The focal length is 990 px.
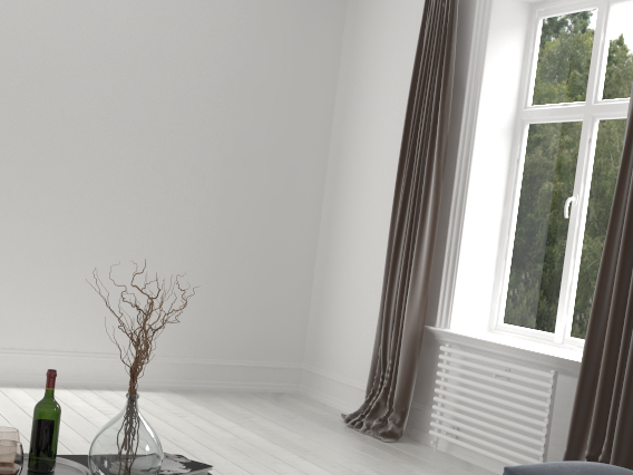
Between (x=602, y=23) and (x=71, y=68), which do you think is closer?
(x=602, y=23)

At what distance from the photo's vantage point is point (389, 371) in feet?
19.3

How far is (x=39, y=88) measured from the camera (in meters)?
5.95

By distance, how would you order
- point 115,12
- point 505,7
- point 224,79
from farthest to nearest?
point 224,79 → point 115,12 → point 505,7

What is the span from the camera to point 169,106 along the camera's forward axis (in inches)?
251

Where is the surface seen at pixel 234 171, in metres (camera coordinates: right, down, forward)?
(-0.55, -0.44, 6.63)

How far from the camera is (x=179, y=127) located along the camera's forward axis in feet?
21.1

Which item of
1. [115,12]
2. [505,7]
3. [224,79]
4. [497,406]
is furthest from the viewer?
[224,79]

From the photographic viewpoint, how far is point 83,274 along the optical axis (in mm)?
6148

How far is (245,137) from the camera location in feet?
21.9

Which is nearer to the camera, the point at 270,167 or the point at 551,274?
the point at 551,274

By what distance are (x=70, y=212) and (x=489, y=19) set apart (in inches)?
108

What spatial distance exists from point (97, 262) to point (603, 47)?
3241 mm

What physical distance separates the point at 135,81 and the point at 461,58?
6.68ft

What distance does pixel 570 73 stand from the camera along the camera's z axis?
18.2 ft

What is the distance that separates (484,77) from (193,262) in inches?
87.7

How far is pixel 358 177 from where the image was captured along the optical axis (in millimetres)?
6634

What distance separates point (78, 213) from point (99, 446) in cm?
358

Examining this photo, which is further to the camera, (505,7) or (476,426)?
(505,7)

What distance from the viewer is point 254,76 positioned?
6667 mm

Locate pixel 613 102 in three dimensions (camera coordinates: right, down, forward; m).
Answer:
(1.55, -0.70, 5.23)

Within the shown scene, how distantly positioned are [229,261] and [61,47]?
175 cm

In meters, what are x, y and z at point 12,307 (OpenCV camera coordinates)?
(-1.84, 0.42, 5.94)
